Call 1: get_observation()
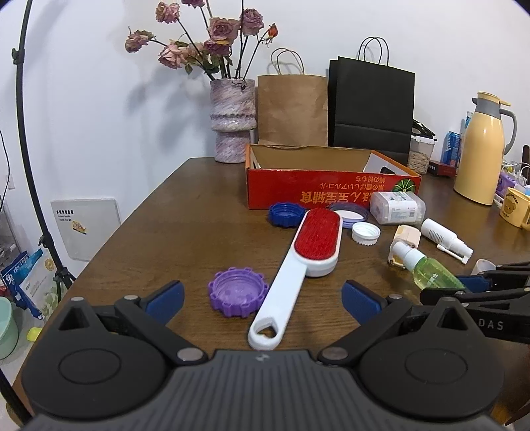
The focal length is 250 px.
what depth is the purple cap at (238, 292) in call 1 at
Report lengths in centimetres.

22.1 cm

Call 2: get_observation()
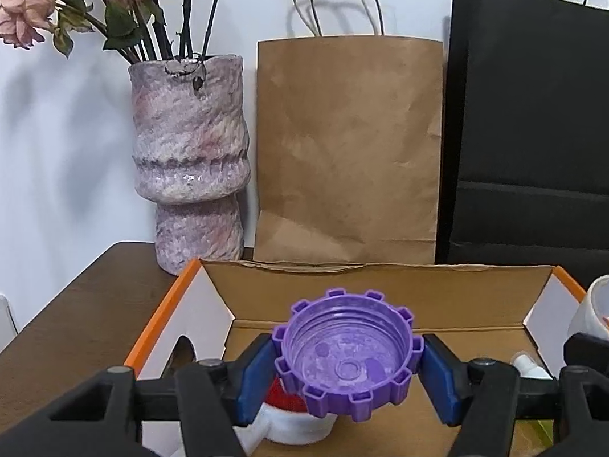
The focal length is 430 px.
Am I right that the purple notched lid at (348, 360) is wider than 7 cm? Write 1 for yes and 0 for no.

0

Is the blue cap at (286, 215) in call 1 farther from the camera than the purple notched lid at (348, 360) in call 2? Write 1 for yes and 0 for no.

1

